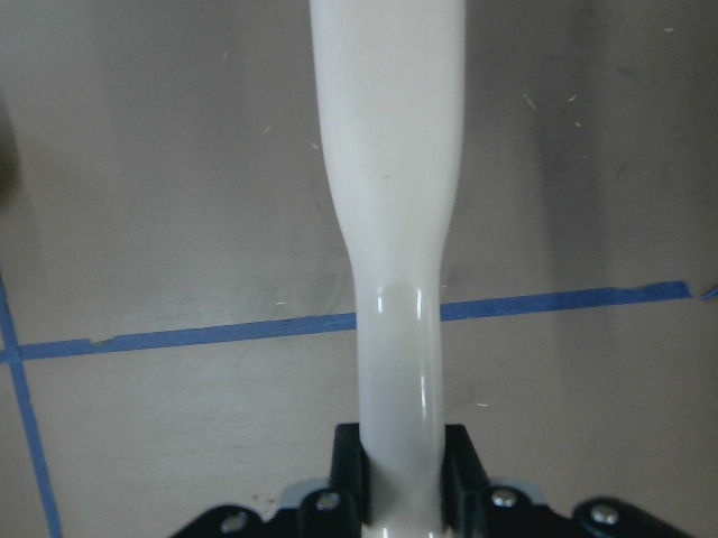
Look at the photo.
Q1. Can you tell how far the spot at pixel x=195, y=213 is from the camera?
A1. About 29.9cm

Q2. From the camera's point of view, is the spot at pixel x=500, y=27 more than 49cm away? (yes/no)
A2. No

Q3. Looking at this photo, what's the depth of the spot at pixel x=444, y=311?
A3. About 29.1cm

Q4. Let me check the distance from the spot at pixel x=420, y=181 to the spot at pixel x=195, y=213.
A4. About 19.9cm

